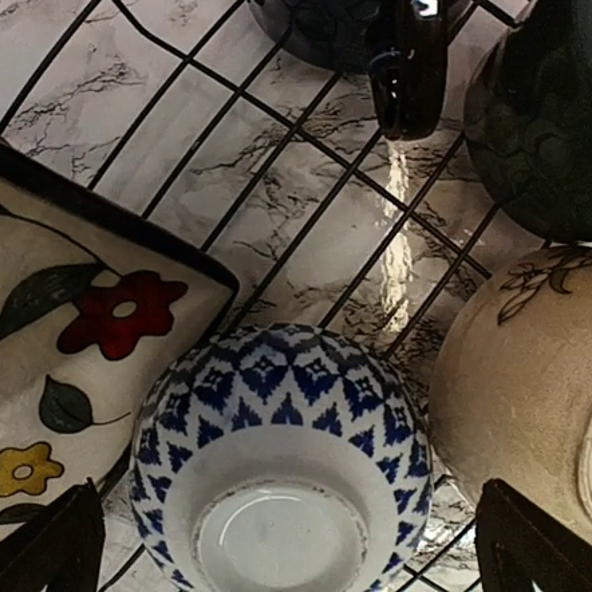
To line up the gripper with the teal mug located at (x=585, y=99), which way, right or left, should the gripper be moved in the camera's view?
right
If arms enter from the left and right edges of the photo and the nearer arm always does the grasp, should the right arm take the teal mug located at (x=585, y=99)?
yes
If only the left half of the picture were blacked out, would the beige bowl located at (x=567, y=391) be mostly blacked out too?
no
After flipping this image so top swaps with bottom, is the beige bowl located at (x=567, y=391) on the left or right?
right
